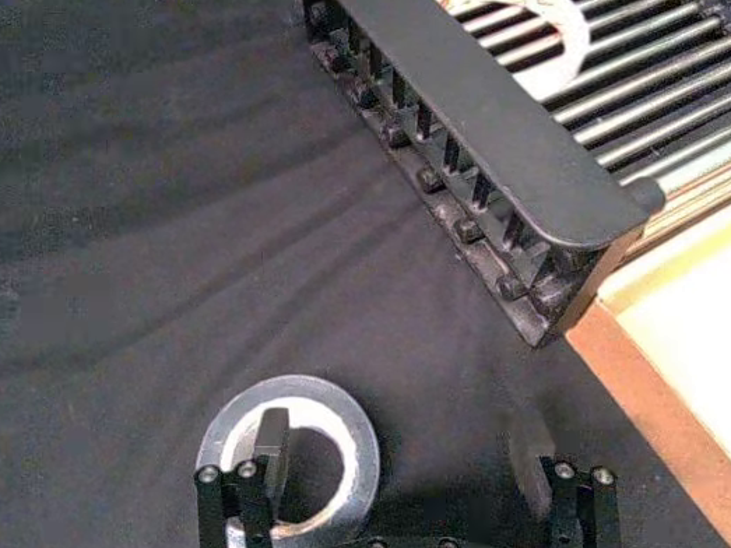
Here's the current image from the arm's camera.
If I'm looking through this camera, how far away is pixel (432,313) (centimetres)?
22.9 centimetres
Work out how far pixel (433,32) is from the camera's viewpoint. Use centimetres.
18.8 centimetres
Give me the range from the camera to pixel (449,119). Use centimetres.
16.6 centimetres
